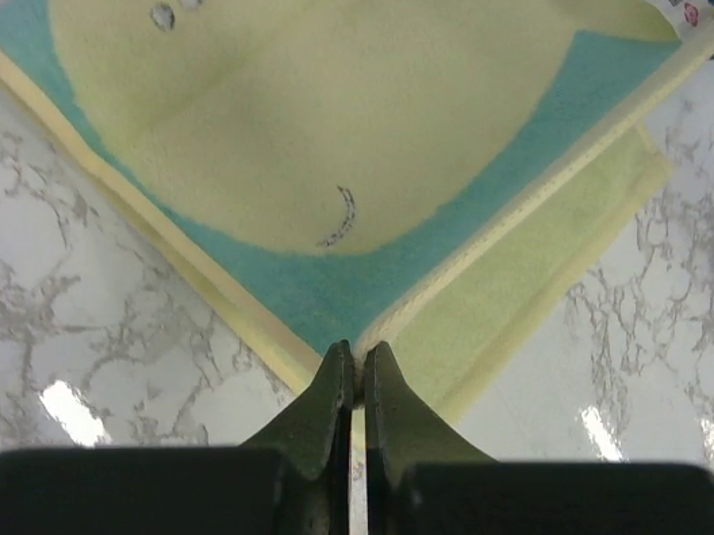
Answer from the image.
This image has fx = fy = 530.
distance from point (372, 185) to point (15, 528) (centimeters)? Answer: 20.5 cm
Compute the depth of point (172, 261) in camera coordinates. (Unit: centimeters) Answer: 21.4 cm
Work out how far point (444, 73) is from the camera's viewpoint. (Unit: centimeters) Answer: 24.0 cm
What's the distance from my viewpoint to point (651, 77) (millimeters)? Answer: 205 mm
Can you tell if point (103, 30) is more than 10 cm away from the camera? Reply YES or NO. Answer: YES
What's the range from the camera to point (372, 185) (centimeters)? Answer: 22.8 cm
